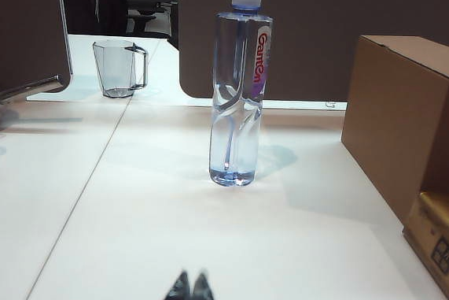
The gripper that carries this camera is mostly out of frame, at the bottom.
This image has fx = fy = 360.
Q: the bottle at <238, 87> less than 0.2 m from the end effector fingertips
Options: Yes | No
A: No
Q: what's the side-to-side gap from the fingers to the pack at <443, 230>
Options: left: 0.204 m | right: 0.204 m
A: right: 0.204 m
Q: How far must the end effector move forward until its tips are level with the pack at <443, 230>?
Options: 0.105 m | 0.183 m
A: 0.183 m
